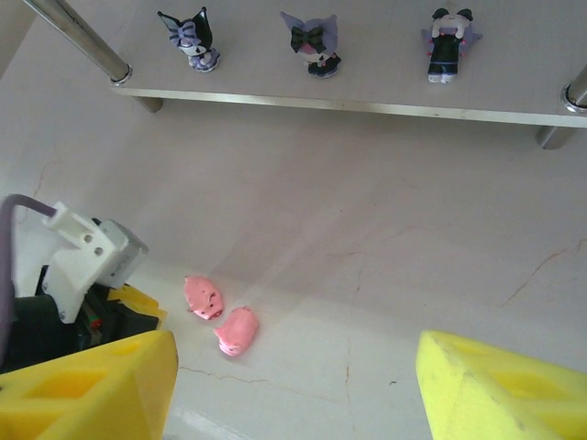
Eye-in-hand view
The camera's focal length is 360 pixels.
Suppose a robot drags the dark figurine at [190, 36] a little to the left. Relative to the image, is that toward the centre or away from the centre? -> away from the centre
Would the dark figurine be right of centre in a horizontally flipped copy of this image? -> yes
